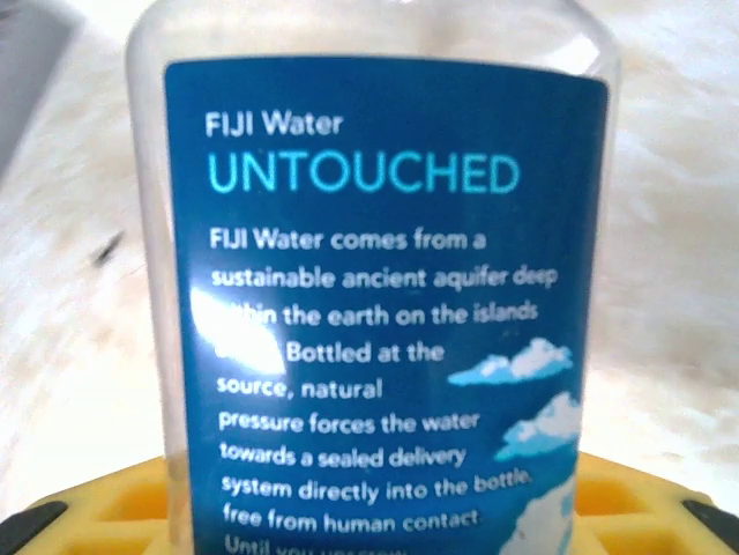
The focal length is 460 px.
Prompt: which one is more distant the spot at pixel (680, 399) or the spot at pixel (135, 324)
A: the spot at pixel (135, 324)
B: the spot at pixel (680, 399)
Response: A

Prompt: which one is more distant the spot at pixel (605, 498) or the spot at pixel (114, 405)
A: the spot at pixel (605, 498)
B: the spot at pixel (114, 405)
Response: B

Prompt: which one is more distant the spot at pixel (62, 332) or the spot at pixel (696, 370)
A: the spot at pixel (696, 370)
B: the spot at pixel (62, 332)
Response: B

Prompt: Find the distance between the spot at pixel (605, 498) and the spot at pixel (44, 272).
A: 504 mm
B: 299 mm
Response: A

